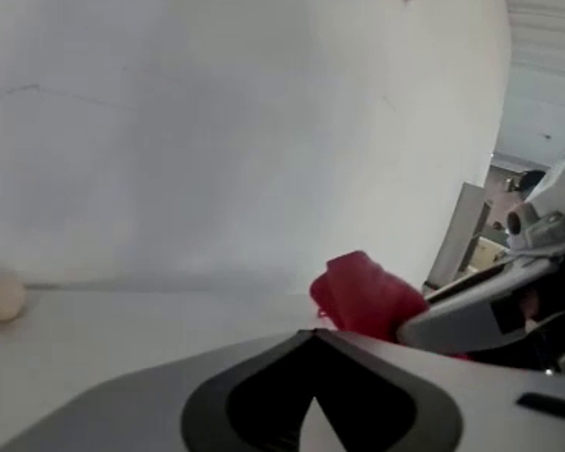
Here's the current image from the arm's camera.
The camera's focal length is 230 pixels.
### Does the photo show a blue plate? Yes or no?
No.

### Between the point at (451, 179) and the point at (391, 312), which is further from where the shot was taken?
The point at (451, 179).

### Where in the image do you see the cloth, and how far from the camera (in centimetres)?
(356, 292), 13.0cm

